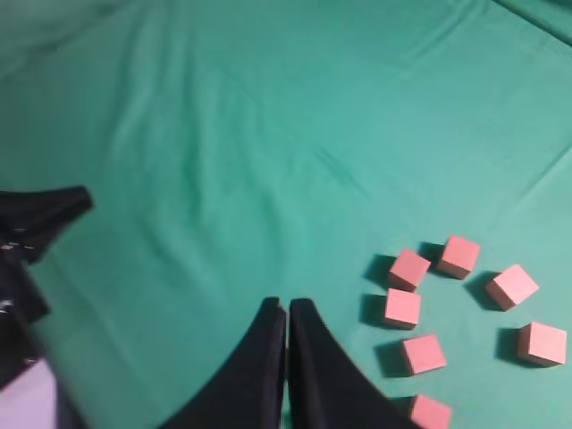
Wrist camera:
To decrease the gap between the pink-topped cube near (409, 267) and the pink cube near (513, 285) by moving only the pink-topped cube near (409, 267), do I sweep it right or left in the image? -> right
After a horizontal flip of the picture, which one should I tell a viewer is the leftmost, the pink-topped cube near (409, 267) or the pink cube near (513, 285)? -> the pink cube
